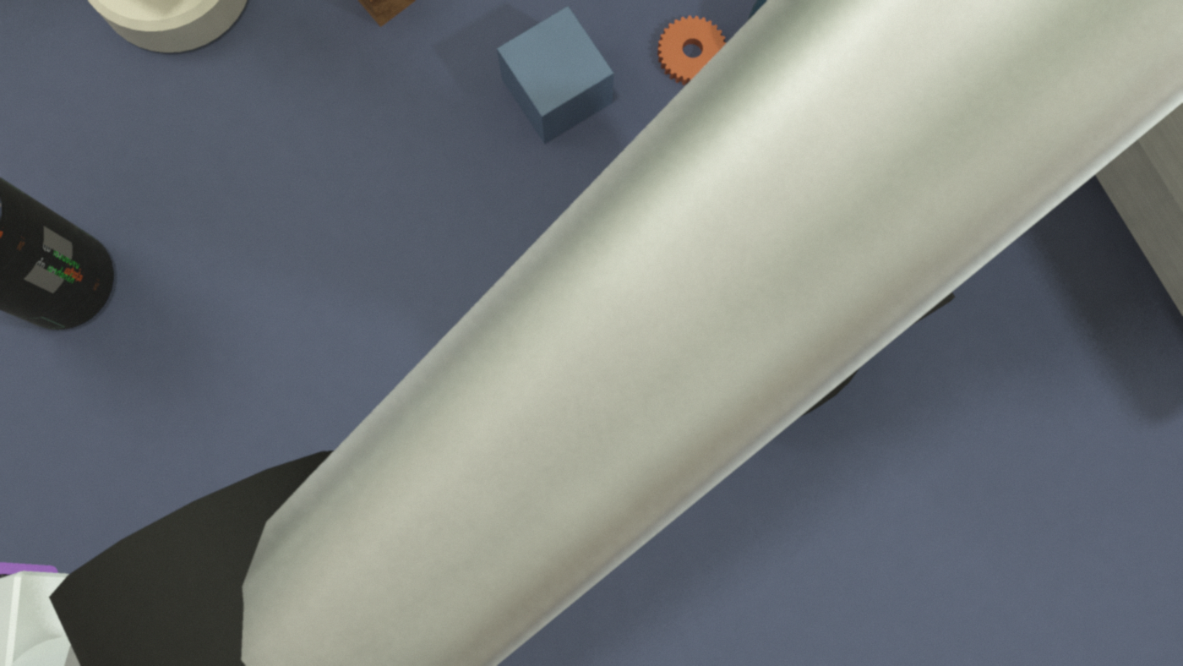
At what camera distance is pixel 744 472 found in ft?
2.045

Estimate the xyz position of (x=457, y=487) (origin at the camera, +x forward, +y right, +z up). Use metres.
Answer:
(0.261, -0.028, -0.033)

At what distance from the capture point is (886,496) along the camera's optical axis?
62.2 cm

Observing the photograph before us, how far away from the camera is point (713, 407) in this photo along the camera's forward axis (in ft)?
0.790

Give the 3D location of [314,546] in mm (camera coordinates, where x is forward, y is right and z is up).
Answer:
(285, -64, -49)

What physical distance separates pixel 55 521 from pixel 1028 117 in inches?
21.64

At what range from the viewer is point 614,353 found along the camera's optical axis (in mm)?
240

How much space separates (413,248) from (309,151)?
77 mm

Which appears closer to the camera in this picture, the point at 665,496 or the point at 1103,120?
the point at 1103,120

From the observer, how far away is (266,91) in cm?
65.7

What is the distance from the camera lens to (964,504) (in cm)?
62.1

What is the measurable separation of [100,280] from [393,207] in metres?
0.150

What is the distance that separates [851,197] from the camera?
0.708 feet

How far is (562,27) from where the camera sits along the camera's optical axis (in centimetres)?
61.9

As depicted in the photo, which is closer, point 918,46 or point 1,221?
point 918,46

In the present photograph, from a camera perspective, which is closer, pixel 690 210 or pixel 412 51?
pixel 690 210

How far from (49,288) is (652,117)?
0.310 m

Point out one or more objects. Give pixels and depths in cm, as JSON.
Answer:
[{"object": "gear", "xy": [683, 38], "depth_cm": 65.5}]
